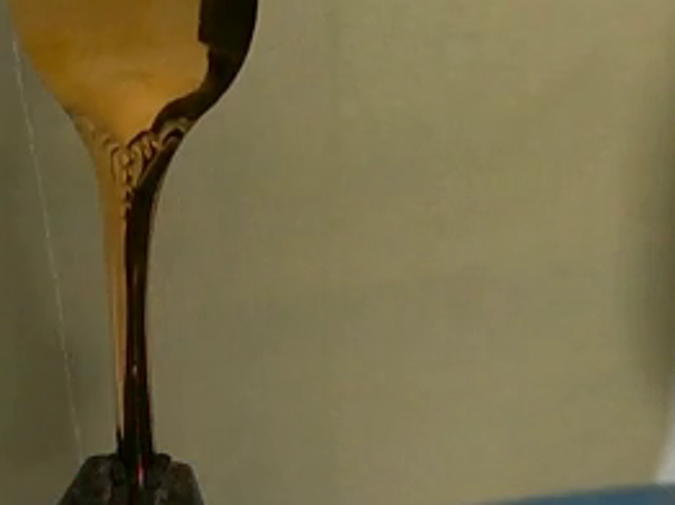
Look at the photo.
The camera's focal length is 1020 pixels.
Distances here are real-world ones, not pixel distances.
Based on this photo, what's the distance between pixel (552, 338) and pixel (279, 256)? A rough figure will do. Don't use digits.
Sixty-one millimetres

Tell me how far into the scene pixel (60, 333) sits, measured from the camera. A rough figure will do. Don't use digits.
One hundred eighty-three millimetres

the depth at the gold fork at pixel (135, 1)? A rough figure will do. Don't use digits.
One hundred eighteen millimetres

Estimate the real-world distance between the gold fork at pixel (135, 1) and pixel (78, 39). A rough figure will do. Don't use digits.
Eight millimetres

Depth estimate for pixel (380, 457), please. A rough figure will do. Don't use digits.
Two hundred fifteen millimetres

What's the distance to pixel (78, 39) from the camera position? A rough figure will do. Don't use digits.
One hundred nineteen millimetres

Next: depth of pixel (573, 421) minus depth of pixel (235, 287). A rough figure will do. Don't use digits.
Thirty-four millimetres

